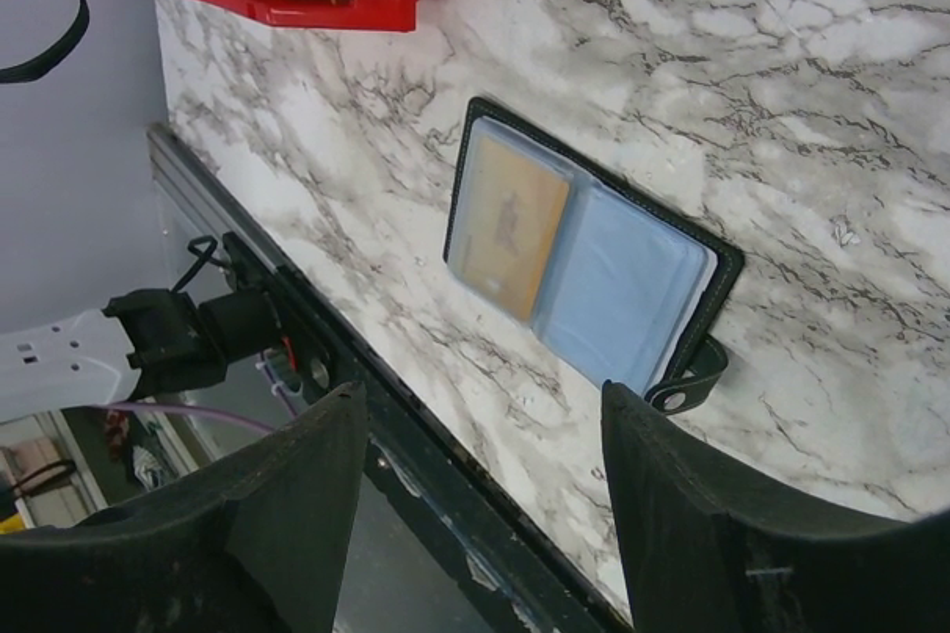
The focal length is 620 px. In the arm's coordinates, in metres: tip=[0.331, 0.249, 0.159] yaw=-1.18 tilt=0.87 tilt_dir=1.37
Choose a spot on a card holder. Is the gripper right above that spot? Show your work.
Card holder: at (621, 284)
Going straight down, the gripper lands at: (748, 252)
Error right in the picture ≈ -0.052 m
Error up in the picture ≈ -0.025 m
Picture right, in the arm's axes = (cos(yaw), sin(yaw)) = (cos(-1.18), sin(-1.18)) = (0.381, -0.925)
Picture up, in the arm's axes = (-sin(yaw), cos(yaw)) = (0.925, 0.381)
Move = error right × picture right + error up × picture up = -0.052 × (0.381, -0.925) + (-0.025) × (0.925, 0.381) = (-0.043, 0.039) m
New position = tip + move = (0.331, 0.249) + (-0.043, 0.039) = (0.288, 0.288) m
Length of the move = √((-0.043)² + 0.039²) = 0.058 m
Lined up (within 0.02 m)? 0.058 ≥ 0.02, so no
